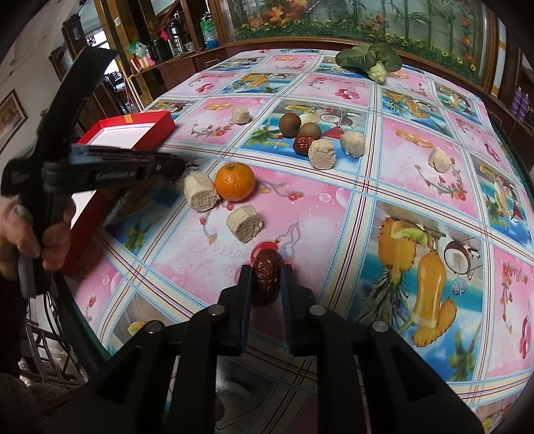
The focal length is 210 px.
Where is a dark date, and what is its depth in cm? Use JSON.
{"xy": [266, 267], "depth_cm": 11.9}
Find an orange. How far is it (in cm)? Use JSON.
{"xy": [234, 181], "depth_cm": 15.0}
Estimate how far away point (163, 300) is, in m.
0.128
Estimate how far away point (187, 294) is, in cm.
12.9
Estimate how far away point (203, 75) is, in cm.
41.3
